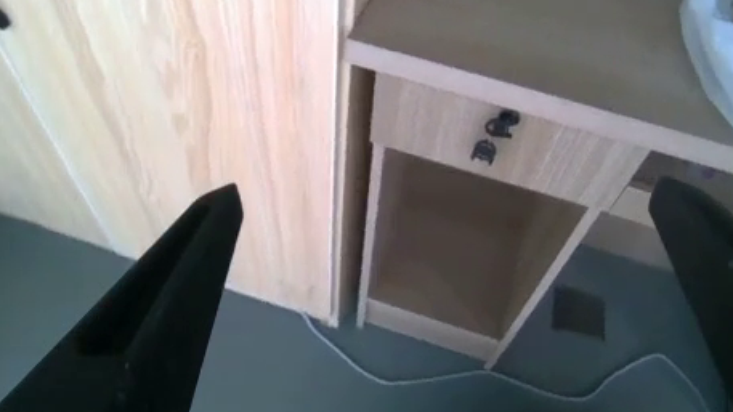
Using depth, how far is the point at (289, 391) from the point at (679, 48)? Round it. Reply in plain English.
roughly 82 cm
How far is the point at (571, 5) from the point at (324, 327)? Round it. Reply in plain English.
About 73 cm apart.
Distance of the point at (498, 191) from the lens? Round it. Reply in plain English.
Looks like 116 cm.
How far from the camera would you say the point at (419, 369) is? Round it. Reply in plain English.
Roughly 103 cm from the viewpoint.
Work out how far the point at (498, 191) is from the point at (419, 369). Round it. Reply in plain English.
42 cm
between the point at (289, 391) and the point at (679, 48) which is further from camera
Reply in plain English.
The point at (289, 391).
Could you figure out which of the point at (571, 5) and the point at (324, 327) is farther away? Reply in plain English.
The more distant is the point at (324, 327).
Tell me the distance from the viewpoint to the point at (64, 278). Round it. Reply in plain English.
Roughly 105 cm from the viewpoint.
